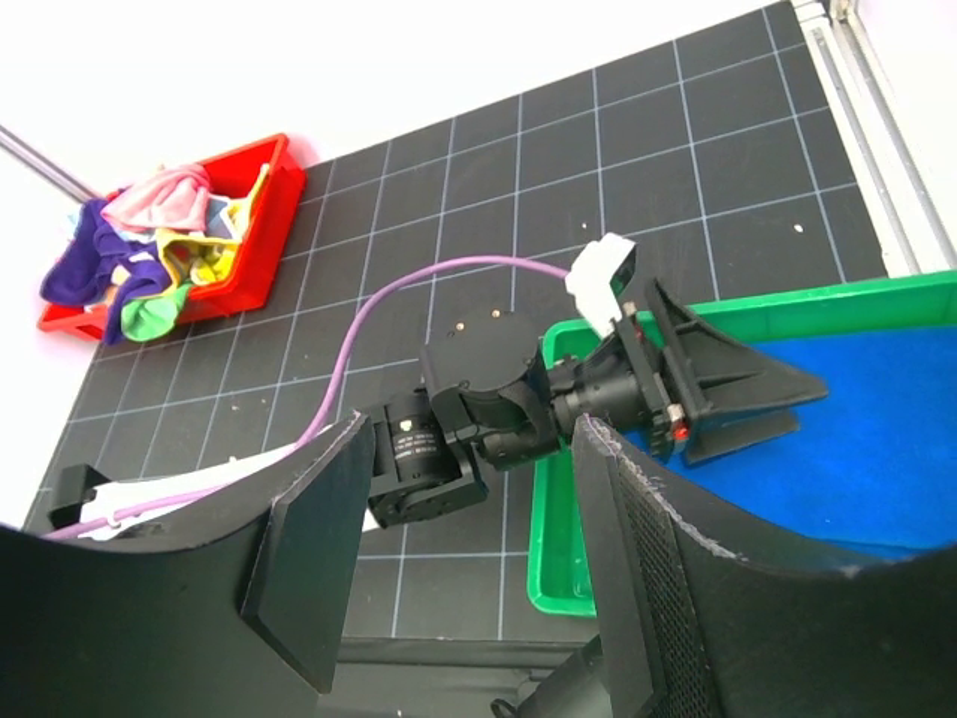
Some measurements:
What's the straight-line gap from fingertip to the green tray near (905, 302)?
Close to 0.437 metres.
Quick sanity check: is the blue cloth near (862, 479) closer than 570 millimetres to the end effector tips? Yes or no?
Yes.
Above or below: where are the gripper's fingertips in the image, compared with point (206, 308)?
In the image, the gripper's fingertips are below point (206, 308).
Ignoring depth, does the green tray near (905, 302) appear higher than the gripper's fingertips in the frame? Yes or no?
Yes.
